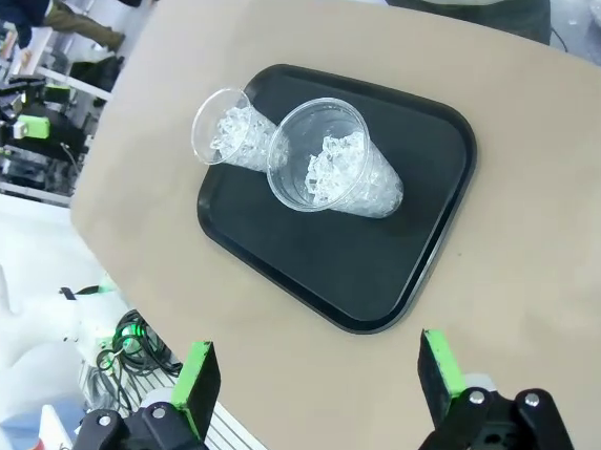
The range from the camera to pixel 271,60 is 52.6 cm.
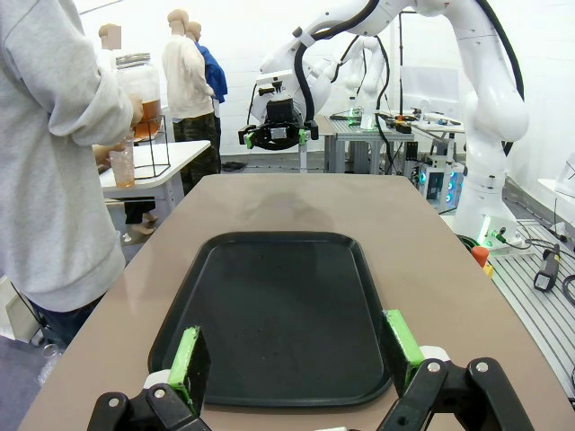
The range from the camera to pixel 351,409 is 27.2 cm.
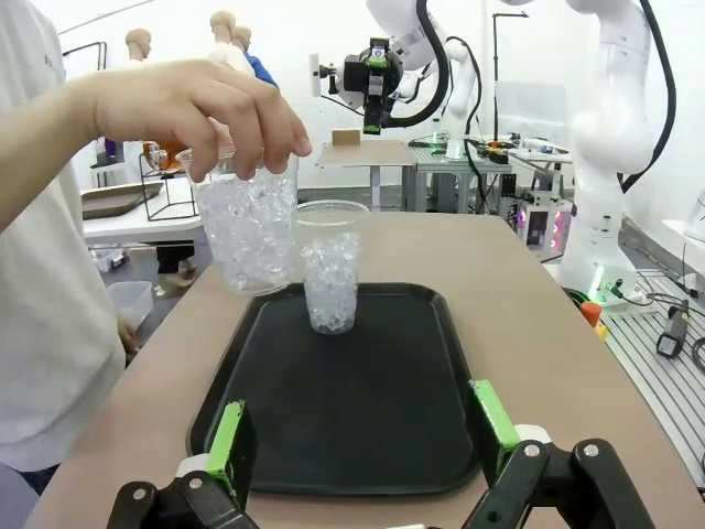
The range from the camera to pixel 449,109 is 223.7 cm.
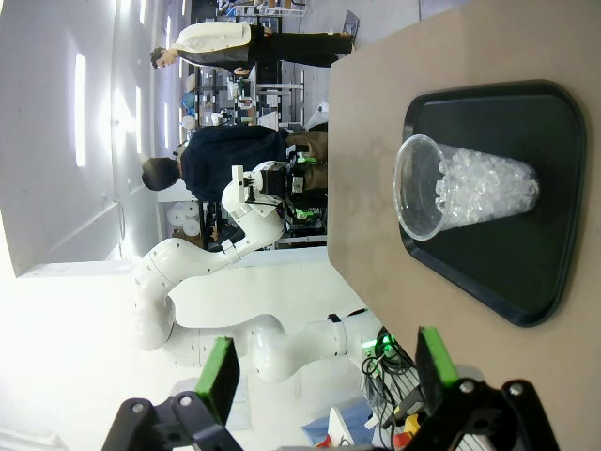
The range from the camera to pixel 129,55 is 390.8 cm.
